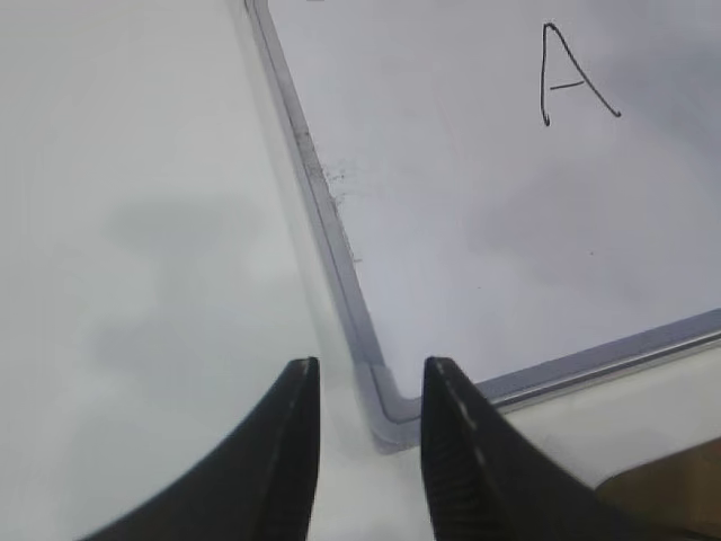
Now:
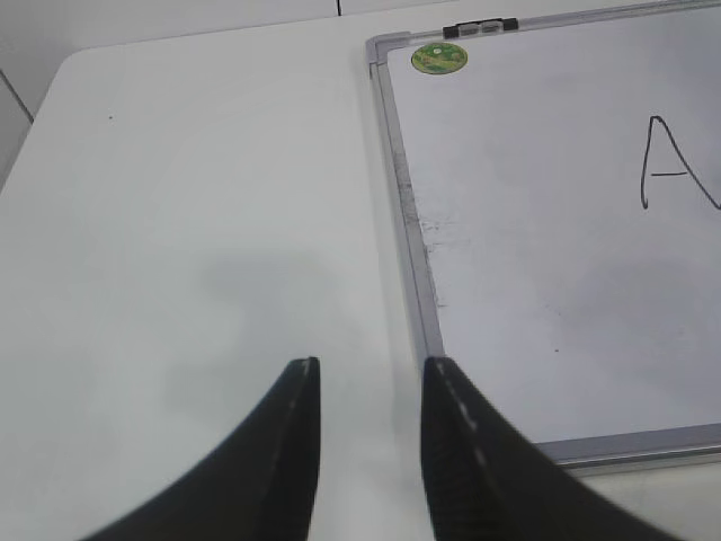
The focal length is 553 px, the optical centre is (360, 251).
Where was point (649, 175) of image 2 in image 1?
[548, 89]
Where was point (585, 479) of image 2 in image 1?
[518, 412]
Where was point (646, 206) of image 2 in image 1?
[548, 123]
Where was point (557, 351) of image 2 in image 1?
[477, 288]
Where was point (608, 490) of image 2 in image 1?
[541, 420]
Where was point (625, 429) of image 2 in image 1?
[551, 356]
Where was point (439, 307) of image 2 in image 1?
[356, 262]
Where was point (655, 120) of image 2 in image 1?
[548, 28]
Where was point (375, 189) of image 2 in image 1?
[271, 142]
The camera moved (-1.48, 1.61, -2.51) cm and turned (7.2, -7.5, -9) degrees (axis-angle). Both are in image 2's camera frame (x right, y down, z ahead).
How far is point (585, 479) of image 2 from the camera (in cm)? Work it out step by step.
Match in image 1: (518, 412)
Lens distortion: small
Corrected for the turn = (518, 412) rotated by (-7.2, 7.5, 9) degrees = (574, 532)
Shift in y = 532 - 479 = 53 px
Pixels from centre = 532 - 251 = 281 px
Depth = (focal length * move down - pixels from centre * move ahead) / shift = (553 * 1.61 - 281 * (-2.51)) / 53 = (890.33 - (-705.31)) / 53 = 1595.64 / 53 = 30.1 cm
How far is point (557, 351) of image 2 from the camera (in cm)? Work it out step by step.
Match in image 1: (477, 288)
Lens distortion: small
Corrected for the turn = (477, 288) rotated by (-7.2, 7.5, 9) degrees = (545, 386)
Shift in y = 386 - 351 = 35 px
Pixels from centre = 386 - 251 = 135 px
Depth = (focal length * move down - pixels from centre * move ahead) / shift = (553 * 1.61 - 135 * (-2.51)) / 35 = (890.33 - (-338.85)) / 35 = 1229.18 / 35 = 35.1 cm
